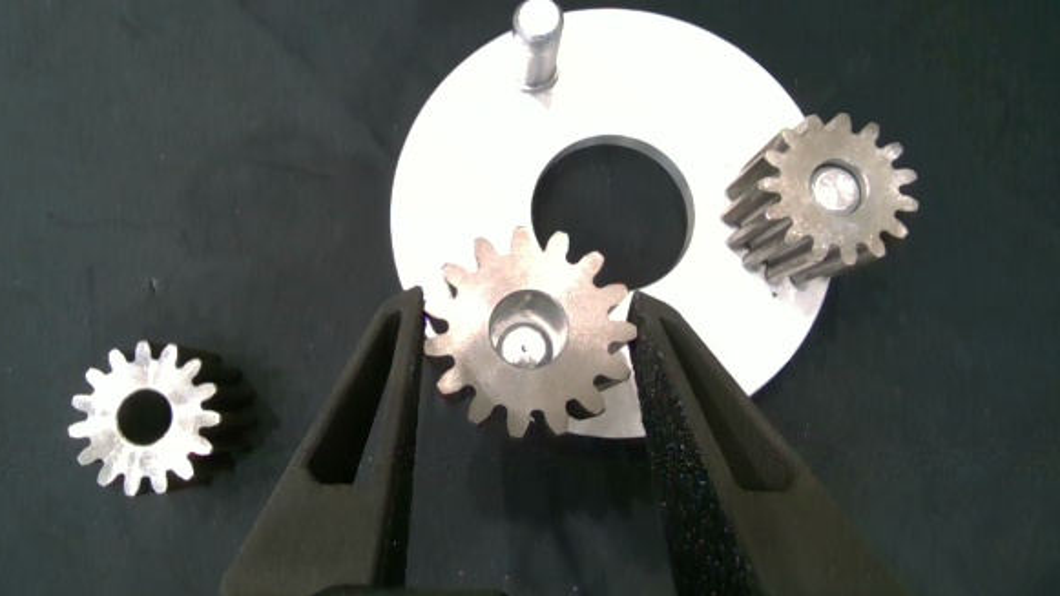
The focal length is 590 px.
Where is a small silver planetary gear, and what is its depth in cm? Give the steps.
Position in the image: (145, 420)
Opposite edges: (136, 492), (153, 358)
Apparent span = √((153 − 136)² + (492 − 358)²) = 135 px
True span ≈ 3.7 cm
Distance from the camera = focal length × true span / apparent span = 590 × 3.7 / 135 = 16.2 cm
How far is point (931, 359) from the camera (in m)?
0.188
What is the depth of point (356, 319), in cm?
18.9
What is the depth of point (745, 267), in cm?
18.3
